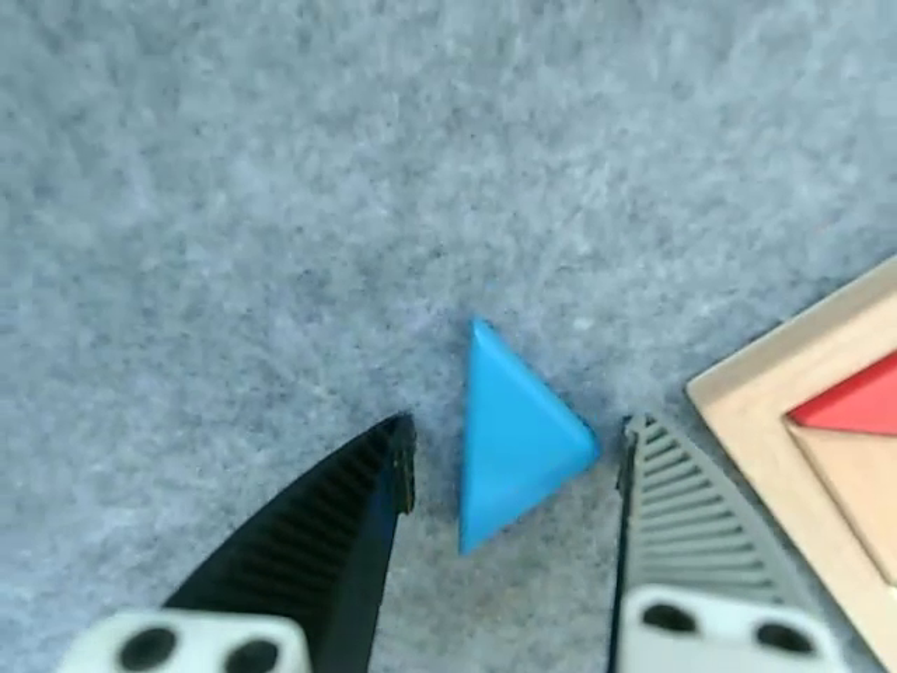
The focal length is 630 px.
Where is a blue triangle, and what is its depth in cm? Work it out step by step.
Position in the image: (516, 435)
Endpoints: (464, 436), (598, 444)
Size in pixels = √((598 - 464)² + (444 - 436)²) = 134 px
Physical size ≈ 2.5 cm
Distance = focal length × physical size / size in pixels = 630 × 2.5 / 134 = 11.8 cm
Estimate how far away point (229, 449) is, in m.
0.124
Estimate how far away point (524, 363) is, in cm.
11.4
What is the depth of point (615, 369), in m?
0.116
